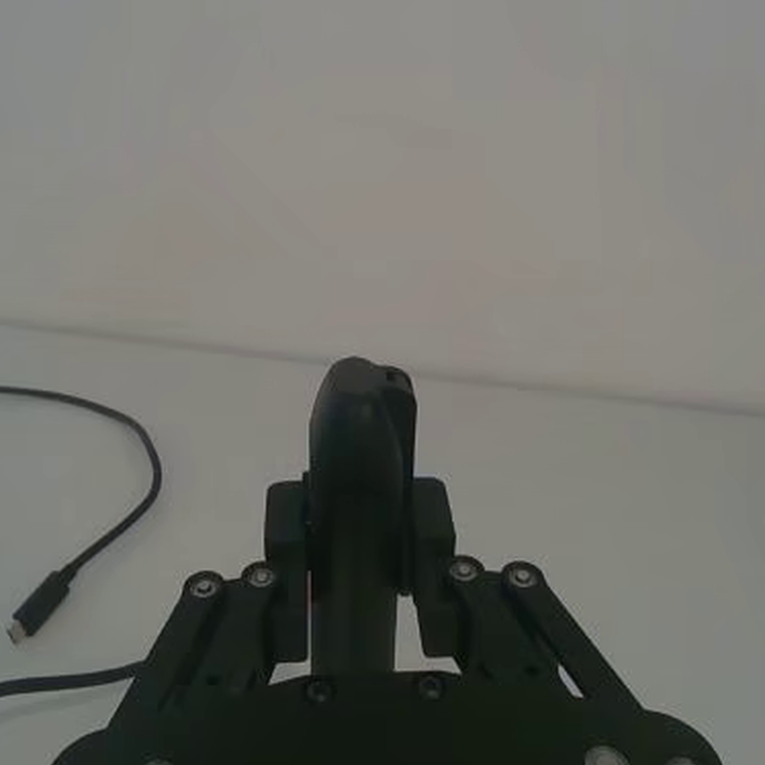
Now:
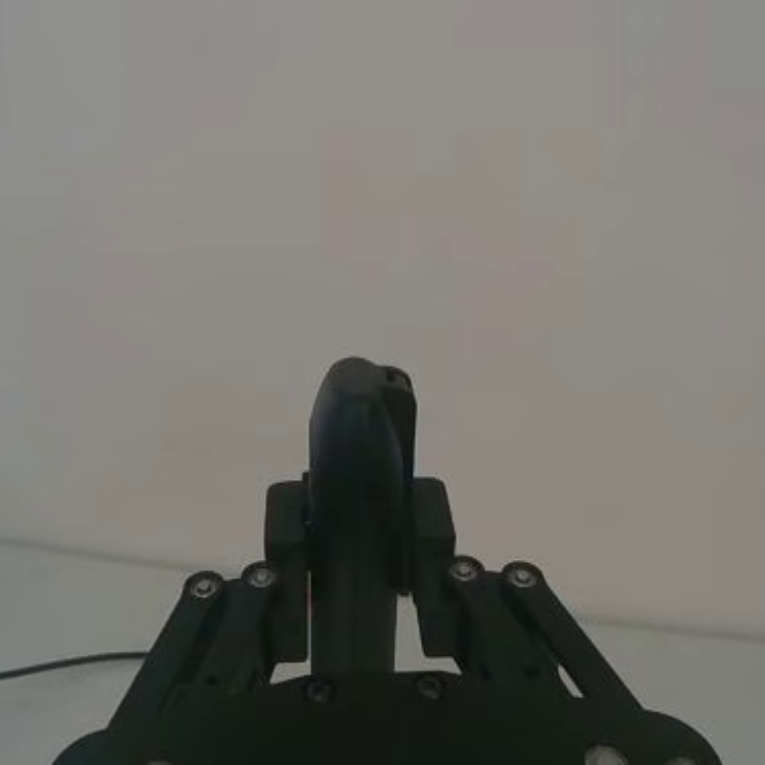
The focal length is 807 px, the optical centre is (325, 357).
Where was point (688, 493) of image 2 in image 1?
[523, 253]
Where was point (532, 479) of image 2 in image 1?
[384, 235]
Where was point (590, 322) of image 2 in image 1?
[454, 73]
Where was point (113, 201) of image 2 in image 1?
out of view
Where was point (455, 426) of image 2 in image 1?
[314, 176]
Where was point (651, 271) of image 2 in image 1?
[517, 23]
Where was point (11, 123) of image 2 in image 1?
out of view
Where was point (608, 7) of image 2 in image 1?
out of view
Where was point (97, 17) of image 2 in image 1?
out of view
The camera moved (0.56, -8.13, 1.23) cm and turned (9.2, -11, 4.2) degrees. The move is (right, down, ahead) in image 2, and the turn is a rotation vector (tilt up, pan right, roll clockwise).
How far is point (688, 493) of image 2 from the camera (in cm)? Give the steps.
In image 1: (523, 253)
Lens distortion: small
Corrected for the turn = (523, 253) rotated by (-9.2, 11, -4.2) degrees = (691, 360)
Disparity in y = 360 − 493 = -133 px
Pixels from centre = 360 − 357 = 3 px
Depth = (focal length × move down − pixels from centre × move ahead) ÷ disparity = (807 × (-8.13) − 3 × 1.23) ÷ (-133) = (-6560.91 − 3.69) ÷ (-133) = -6564.6 ÷ (-133) = 49.4 cm
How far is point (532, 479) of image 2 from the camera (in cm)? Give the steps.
In image 1: (384, 235)
Lens distortion: small
Corrected for the turn = (384, 235) rotated by (-9.2, 11, -4.2) degrees = (538, 354)
Disparity in y = 354 − 479 = -125 px
Pixels from centre = 354 − 357 = -3 px
Depth = (focal length × move down − pixels from centre × move ahead) ÷ disparity = (807 × (-8.13) − (-3) × 1.23) ÷ (-125) = (-6560.91 − (-3.69)) ÷ (-125) = -6557.22 ÷ (-125) = 52.5 cm
